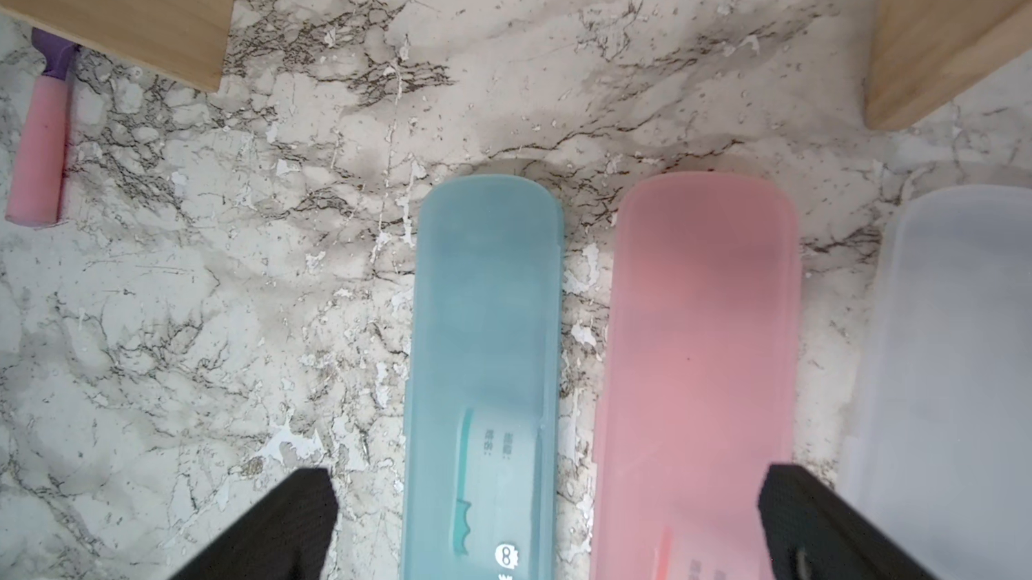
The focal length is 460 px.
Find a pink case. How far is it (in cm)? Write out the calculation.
Pixel: (693, 419)
Edges: (599, 409), (792, 419)
Span in pixels = √((792 - 599)² + (419 - 409)²) = 193 px
Physical span ≈ 7.9 cm
Distance from the camera = focal length × physical span / span in pixels = 460 × 7.9 / 193 = 18.8 cm
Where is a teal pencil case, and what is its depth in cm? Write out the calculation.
Pixel: (482, 388)
Edges: (405, 411), (556, 415)
Span in pixels = √((556 - 405)² + (415 - 411)²) = 151 px
Physical span ≈ 7.7 cm
Distance from the camera = focal length × physical span / span in pixels = 460 × 7.7 / 151 = 23.5 cm
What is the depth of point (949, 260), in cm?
18.0
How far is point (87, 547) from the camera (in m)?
0.31
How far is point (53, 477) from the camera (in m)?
0.33
